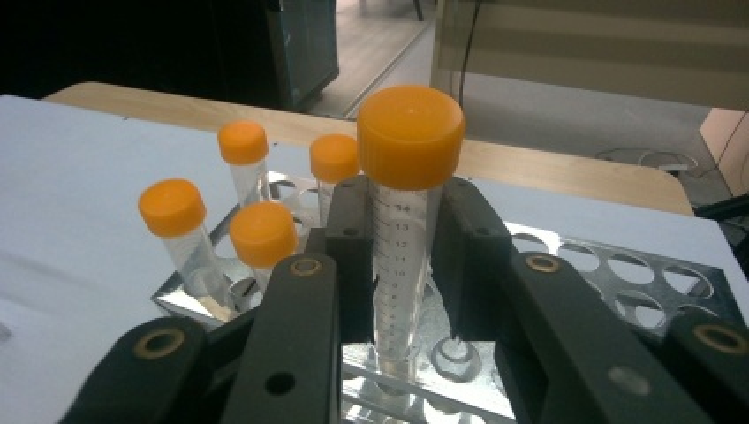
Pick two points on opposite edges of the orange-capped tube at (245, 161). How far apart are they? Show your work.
True span ~ 1.6 cm
Edges: (230, 166), (265, 156)
Span in pixels = sqrt((265 - 230)**2 + (166 - 156)**2) = 36 px
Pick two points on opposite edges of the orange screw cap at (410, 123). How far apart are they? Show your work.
True span ~ 1.9 cm
Edges: (410, 85), (410, 189)
Span in pixels = 189 - 85 = 104 px
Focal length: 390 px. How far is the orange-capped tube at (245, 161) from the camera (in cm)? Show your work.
Distance from the camera = focal length * true span / span in pixels = 390 * 1.6 / 36 = 17.3 cm
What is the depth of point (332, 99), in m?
2.024
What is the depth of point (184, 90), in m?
1.414
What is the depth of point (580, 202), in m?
0.336
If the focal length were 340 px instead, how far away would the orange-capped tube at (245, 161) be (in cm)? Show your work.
Distance from the camera = focal length * true span / span in pixels = 340 * 1.6 / 36 = 15.1 cm
